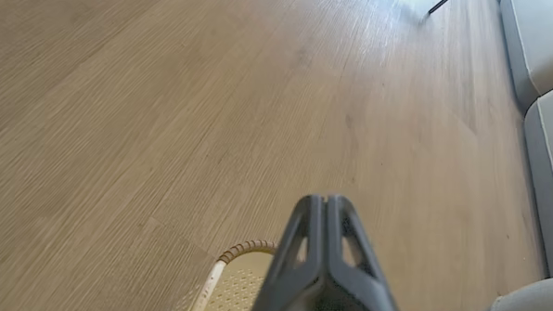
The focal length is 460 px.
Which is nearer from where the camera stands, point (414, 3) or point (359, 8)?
point (359, 8)

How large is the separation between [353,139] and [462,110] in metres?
0.640

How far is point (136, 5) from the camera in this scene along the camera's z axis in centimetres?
77.4

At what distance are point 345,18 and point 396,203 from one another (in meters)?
0.550

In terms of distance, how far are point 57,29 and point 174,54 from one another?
0.172 m

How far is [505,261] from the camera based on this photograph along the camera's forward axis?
1.104 meters

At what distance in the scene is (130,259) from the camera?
0.563 m

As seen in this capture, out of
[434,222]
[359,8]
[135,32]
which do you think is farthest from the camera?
[359,8]

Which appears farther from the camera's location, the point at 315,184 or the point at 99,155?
the point at 315,184

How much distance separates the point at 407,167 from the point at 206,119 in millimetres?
518

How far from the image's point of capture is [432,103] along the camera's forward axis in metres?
1.288

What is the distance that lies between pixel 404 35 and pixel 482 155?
451 mm

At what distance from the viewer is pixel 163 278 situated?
57.3 cm

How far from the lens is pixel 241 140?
0.766 meters

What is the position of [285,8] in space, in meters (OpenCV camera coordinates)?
(0.020, -0.340, 1.048)

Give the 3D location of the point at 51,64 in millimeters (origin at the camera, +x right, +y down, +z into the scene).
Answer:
(-293, -120, 632)

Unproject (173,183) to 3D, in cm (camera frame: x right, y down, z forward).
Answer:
(-14.1, 3.8, 64.7)

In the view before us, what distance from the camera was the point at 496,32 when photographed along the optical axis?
215.0 cm

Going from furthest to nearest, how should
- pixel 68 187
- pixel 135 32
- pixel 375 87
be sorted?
pixel 375 87 → pixel 135 32 → pixel 68 187

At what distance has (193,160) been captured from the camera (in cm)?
68.9

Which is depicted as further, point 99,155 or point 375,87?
point 375,87

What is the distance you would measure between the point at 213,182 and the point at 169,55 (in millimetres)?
230

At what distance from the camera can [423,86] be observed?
51.34 inches
